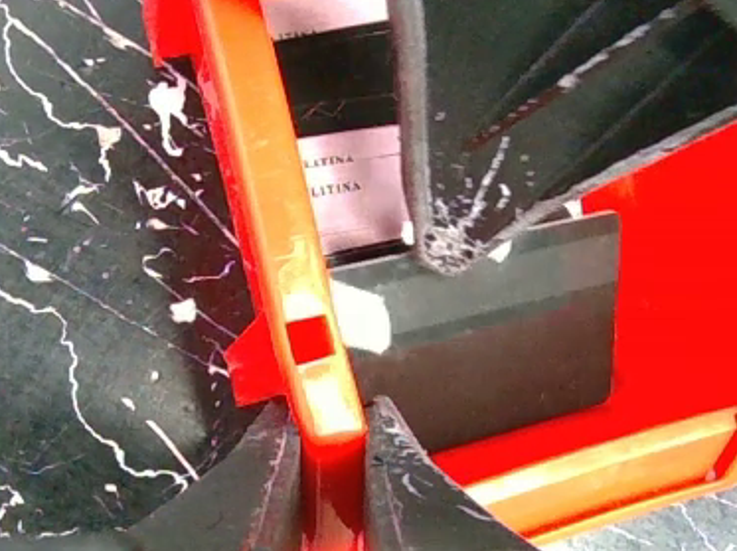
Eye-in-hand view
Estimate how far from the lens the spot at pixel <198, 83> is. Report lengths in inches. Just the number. 8.1
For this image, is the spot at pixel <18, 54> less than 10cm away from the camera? no
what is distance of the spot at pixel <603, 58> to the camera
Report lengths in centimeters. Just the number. 12.5
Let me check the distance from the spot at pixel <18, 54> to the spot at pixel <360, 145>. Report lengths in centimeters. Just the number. 9.0
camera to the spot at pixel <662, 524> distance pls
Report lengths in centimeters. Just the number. 21.5
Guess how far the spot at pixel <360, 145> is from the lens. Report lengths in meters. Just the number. 0.195
